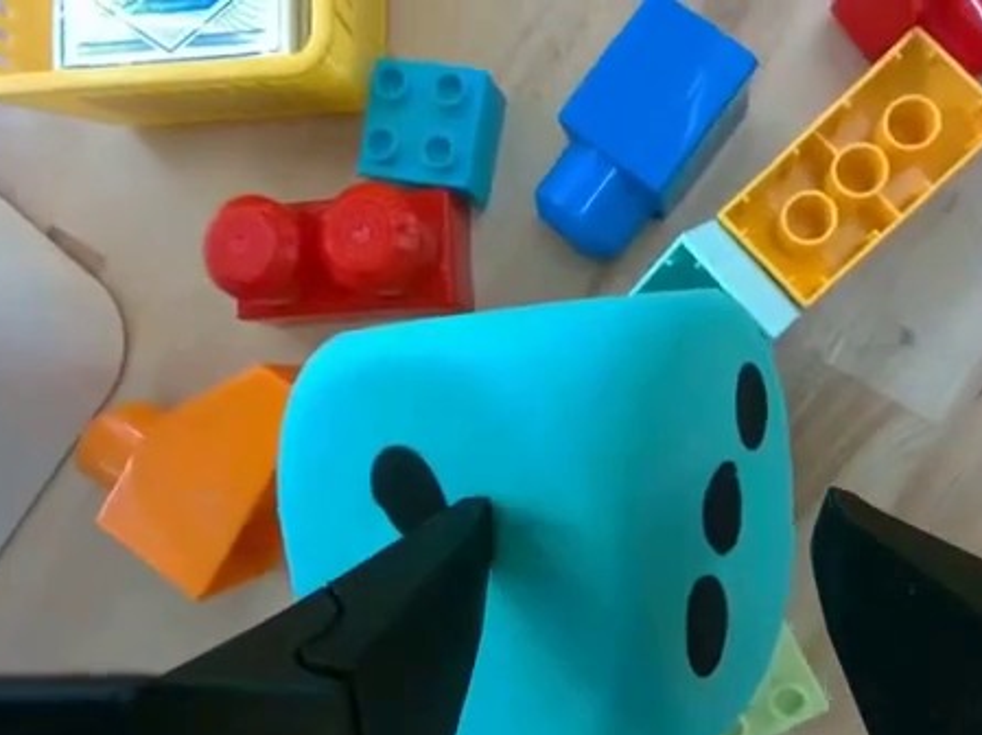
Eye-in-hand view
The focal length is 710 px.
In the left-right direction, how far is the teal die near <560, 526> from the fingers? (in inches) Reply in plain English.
It comes to 0.5 inches left.
